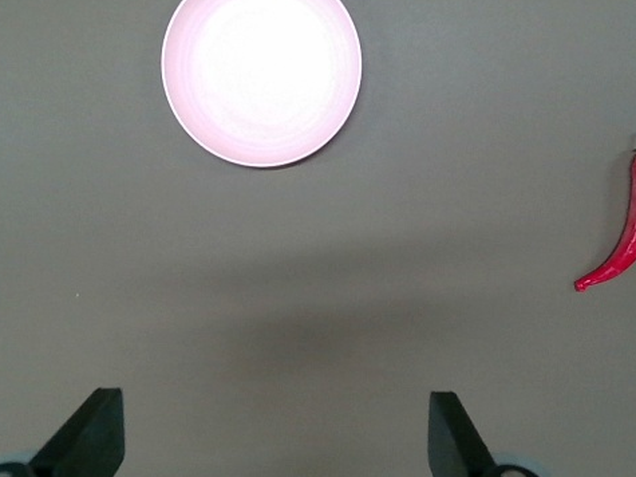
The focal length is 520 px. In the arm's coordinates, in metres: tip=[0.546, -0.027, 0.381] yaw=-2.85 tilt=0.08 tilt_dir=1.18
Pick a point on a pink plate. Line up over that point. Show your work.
Pink plate: at (260, 55)
Where the gripper would land: (319, 210)
Error right in the image ~ -0.057 m
Error up in the image ~ 0.158 m
Image right, in the arm's axes = (cos(yaw), sin(yaw)) = (cos(-2.85), sin(-2.85)) = (-0.958, -0.287)
Image up, in the arm's axes = (-sin(yaw), cos(yaw)) = (0.287, -0.958)
Move = error right * image right + error up * image up = -0.057 * (-0.958, -0.287) + 0.158 * (0.287, -0.958) = (0.100, -0.135) m
Goal = tip + move = (0.546, -0.027) + (0.100, -0.135) = (0.646, -0.162) m
Distance to move = sqrt(0.100**2 + (-0.135)**2) = 0.168 m
Lined up already (within 0.02 m)? 0.168 >= 0.02, so no
